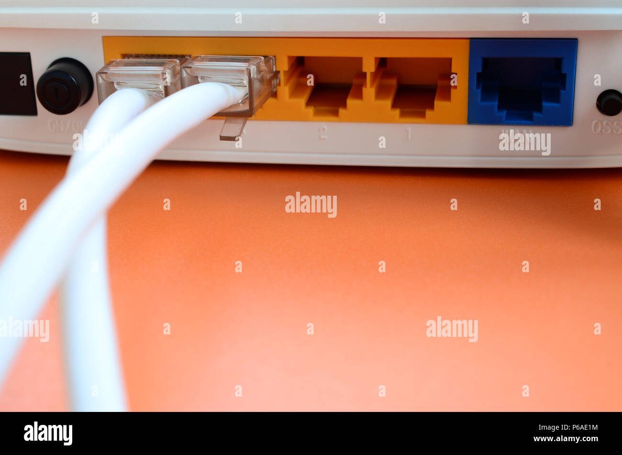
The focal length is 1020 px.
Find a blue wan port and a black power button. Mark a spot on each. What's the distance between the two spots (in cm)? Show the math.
Blue wan port: pixel (521, 81), depth ≈ 17.0 cm
Black power button: pixel (64, 85), depth ≈ 16.3 cm
Difference in the image plane ≈ 7.5 cm
Depth difference = 17.0 − 16.3 = 0.7 cm
Distance = √(difference in the image plane² + depth difference²) = √(7.5² + 0.7²) = 7.5 cm
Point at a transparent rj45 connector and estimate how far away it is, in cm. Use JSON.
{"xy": [235, 76], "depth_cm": 14.8}
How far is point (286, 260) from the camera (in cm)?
14.5
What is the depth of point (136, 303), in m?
0.136
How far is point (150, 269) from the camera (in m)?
0.143
